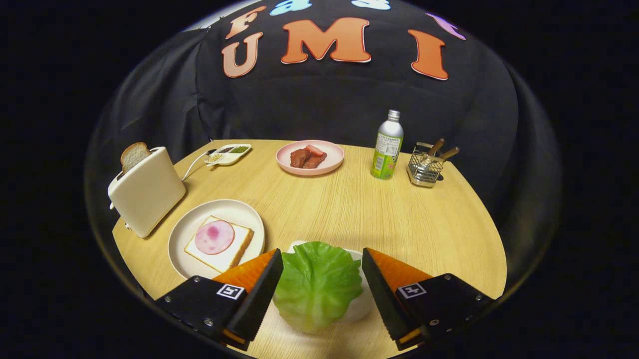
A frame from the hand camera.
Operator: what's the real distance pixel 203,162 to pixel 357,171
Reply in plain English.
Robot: I get 56.5cm.
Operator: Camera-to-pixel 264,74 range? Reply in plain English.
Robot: Around 54.0cm.
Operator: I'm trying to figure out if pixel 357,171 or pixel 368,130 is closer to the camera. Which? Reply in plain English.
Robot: Pixel 357,171 is nearer.
